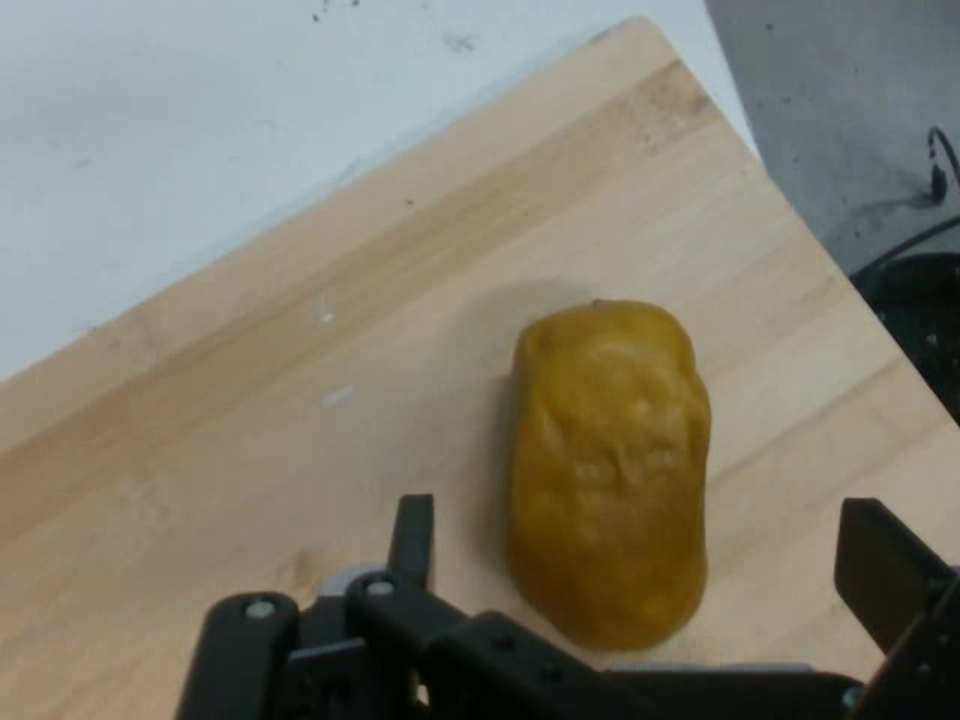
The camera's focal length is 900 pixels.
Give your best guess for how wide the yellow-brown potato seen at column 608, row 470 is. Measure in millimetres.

I'd estimate 52 millimetres.

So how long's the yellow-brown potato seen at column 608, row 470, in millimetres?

Looks like 94 millimetres.

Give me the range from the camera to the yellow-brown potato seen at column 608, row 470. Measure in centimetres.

It's roughly 23.1 centimetres from the lens.

